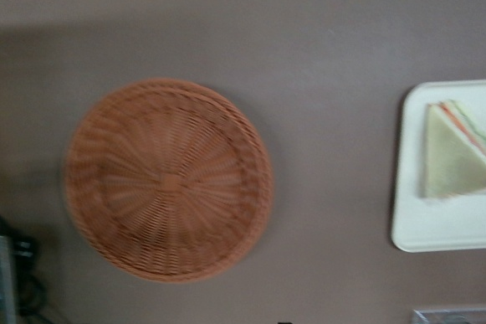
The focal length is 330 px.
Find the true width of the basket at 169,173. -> 28.9 cm.
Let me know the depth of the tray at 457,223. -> 53.0 cm.
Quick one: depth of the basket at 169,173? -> 48.9 cm.
